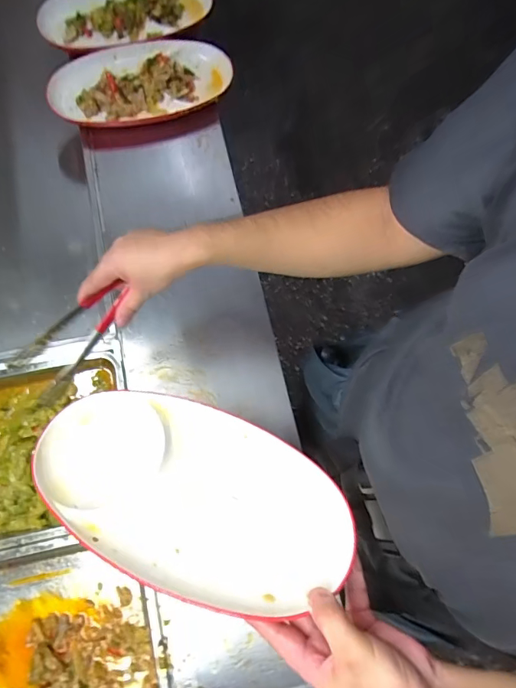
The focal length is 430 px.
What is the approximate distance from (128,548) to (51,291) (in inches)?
20.66

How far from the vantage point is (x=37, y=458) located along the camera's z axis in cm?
45.6

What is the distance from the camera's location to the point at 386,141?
171.3cm

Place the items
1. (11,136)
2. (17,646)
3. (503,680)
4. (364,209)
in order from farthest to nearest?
(11,136) > (17,646) > (364,209) > (503,680)

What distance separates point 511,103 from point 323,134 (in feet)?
4.746

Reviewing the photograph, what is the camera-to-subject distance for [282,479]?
43.8 cm

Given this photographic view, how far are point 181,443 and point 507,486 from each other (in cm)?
30.0

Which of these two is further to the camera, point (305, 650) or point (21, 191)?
point (21, 191)

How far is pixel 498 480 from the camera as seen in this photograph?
29.1 centimetres

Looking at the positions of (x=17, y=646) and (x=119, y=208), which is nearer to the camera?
(x=17, y=646)

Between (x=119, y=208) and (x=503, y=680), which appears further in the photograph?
(x=119, y=208)

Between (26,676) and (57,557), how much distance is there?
15.2cm

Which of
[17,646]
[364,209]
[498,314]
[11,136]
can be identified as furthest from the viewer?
[11,136]

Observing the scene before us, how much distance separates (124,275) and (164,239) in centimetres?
6.2

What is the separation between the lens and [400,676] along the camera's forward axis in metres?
0.314

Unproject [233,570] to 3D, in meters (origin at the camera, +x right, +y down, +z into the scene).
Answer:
(-0.024, 0.208, 0.397)

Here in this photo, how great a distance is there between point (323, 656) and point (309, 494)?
127mm

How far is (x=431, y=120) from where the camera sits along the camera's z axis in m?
1.771

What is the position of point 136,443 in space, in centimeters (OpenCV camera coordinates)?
(-13.5, 10.9, 46.7)

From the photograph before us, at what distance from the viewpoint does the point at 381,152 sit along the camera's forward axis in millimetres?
1726

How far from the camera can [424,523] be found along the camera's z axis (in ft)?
1.110

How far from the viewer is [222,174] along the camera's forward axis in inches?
30.86

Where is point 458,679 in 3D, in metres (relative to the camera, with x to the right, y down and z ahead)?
(0.147, 0.249, 0.331)
